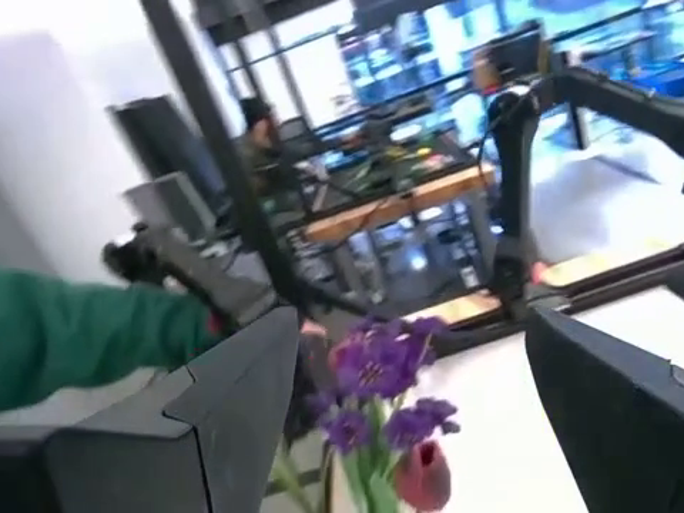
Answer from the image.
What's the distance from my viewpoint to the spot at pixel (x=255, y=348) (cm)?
Close to 8.3 cm.
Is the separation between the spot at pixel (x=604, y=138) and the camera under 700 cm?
yes
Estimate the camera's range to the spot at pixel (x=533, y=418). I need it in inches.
Approximately 25.6 in.
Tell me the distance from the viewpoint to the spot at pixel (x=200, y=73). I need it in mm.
I'd estimate 714 mm.
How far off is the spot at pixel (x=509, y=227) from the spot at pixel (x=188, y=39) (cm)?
~56.9 cm
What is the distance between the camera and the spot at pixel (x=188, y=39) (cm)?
I'd say 70.4 cm.
